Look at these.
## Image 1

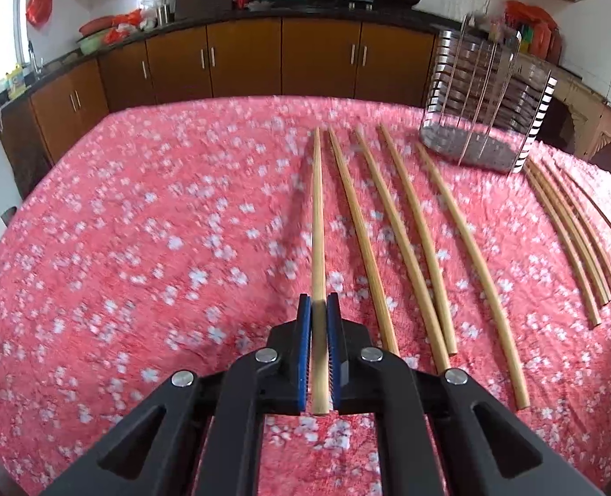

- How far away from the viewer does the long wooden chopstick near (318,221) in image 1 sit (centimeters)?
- approximately 16.9 cm
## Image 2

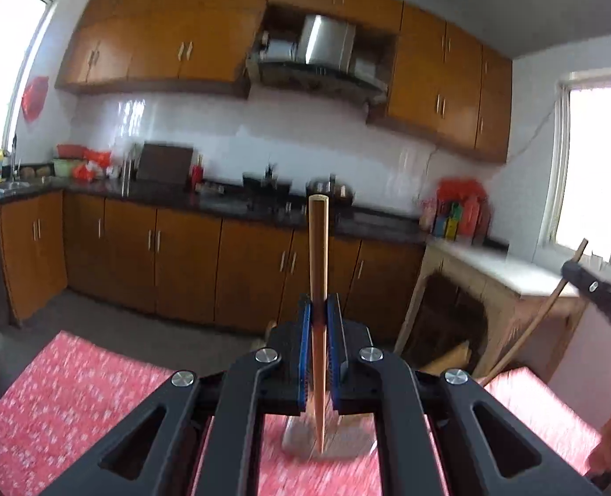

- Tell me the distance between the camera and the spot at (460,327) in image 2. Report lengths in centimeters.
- approximately 117.7 cm
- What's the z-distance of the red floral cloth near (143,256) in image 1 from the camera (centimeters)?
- approximately 16.3 cm
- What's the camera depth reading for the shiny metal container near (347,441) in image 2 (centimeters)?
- approximately 34.9 cm
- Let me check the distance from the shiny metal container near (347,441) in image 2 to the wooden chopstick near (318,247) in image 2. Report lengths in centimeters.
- approximately 39.8 cm
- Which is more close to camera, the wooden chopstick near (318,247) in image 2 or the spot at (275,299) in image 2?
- the wooden chopstick near (318,247) in image 2
